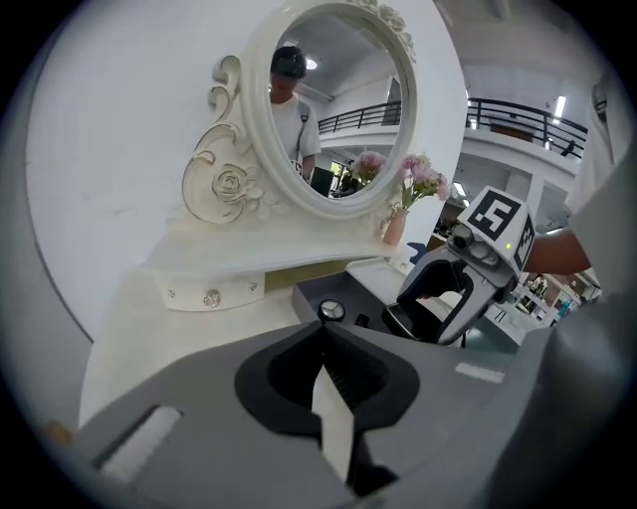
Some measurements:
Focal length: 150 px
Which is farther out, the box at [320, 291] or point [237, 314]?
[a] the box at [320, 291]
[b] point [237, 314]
a
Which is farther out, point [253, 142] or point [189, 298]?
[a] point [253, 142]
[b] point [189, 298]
a
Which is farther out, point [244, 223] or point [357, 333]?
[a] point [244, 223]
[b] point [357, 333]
a
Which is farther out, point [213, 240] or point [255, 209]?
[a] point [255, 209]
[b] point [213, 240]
a
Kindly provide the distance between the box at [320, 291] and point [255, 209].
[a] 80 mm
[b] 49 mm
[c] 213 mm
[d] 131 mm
c
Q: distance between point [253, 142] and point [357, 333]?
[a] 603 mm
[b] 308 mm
b
